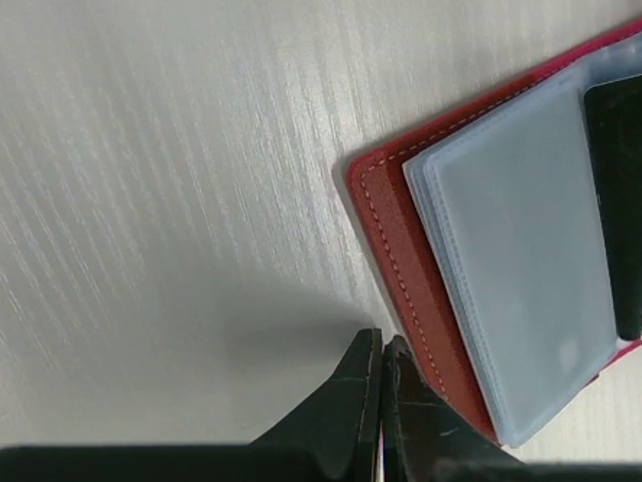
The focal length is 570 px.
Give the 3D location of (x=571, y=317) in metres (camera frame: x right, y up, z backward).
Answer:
(0.074, -0.023, -0.160)

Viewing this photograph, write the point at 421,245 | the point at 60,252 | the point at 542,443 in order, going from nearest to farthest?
1. the point at 60,252
2. the point at 421,245
3. the point at 542,443

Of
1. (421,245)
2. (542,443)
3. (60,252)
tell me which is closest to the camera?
(60,252)

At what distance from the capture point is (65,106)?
0.114 meters

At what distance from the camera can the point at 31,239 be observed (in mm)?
116

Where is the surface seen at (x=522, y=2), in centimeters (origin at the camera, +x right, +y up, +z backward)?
(5.1, 6.0, -14.2)

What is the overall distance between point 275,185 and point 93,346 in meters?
0.052

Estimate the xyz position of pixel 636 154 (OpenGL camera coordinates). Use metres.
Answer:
(0.086, 0.024, -0.147)

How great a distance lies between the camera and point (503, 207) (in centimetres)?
14.3

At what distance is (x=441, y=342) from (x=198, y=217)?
7.2 cm

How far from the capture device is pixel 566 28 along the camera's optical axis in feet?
0.484

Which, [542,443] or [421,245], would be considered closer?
[421,245]

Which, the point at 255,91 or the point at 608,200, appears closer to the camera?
the point at 255,91

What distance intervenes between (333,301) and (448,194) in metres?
0.039

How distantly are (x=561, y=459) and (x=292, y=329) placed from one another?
0.379 ft

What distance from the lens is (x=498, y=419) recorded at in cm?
15.9

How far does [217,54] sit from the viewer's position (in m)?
0.121

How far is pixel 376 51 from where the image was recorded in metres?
0.132

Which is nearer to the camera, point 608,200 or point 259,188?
point 259,188

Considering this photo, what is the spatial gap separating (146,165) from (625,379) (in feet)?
0.562

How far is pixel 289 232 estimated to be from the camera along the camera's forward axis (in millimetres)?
134

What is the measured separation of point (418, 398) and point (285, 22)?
3.24 inches

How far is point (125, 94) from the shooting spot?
116 millimetres
